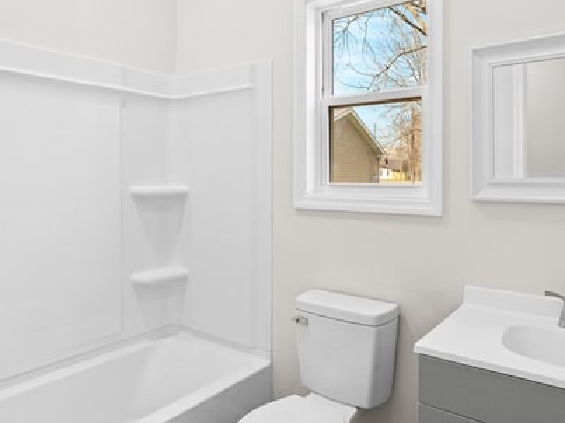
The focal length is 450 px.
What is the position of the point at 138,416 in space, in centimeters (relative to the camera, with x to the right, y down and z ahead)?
(-71, 103, 239)

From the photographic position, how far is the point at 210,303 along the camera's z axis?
252 cm

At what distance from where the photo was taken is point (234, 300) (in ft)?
7.90

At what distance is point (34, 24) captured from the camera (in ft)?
6.90

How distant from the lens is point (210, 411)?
1.97m

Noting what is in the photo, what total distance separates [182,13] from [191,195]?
1068 mm

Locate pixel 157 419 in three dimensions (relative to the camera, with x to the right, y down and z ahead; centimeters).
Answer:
(-46, 79, 180)

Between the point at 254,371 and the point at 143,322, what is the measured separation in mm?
743

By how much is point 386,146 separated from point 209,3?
1318mm

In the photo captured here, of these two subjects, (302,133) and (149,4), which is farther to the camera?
(149,4)

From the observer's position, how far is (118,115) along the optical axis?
2379mm

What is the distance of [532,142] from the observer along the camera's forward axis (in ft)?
4.73

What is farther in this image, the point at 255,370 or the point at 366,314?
the point at 255,370

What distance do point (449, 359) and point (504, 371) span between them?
146mm

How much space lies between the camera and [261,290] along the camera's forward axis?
2.29 m

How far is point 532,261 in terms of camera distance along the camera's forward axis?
4.80 feet

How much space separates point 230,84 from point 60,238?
1.09 meters

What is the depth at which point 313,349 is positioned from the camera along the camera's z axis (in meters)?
1.89

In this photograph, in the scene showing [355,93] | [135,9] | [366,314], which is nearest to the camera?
[366,314]

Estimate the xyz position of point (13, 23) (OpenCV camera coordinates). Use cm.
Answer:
(-115, -82, 204)

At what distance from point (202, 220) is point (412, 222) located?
1.25 metres

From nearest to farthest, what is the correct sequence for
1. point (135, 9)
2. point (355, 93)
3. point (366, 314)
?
point (366, 314)
point (355, 93)
point (135, 9)
